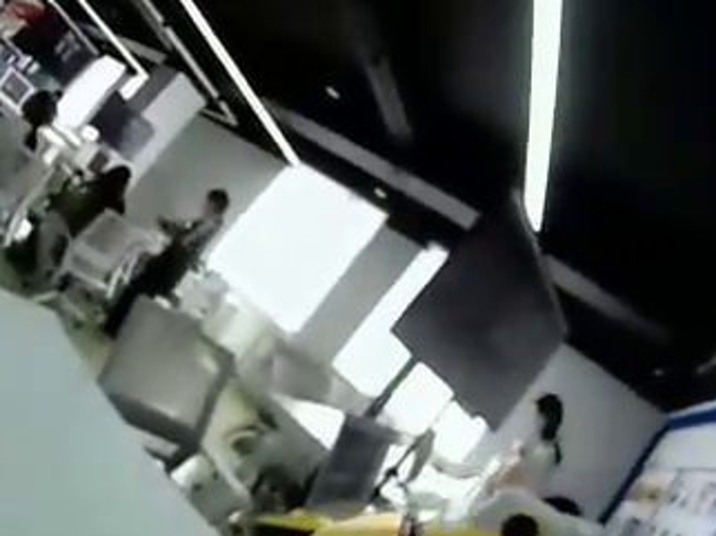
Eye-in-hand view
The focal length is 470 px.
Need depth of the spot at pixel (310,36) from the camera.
It's 3615 millimetres away.

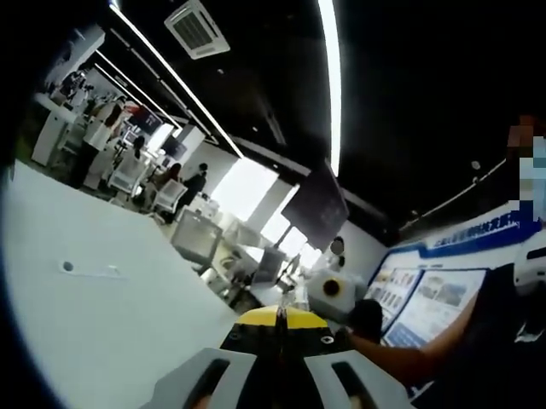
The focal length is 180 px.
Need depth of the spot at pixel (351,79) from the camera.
It's 1422 millimetres away.

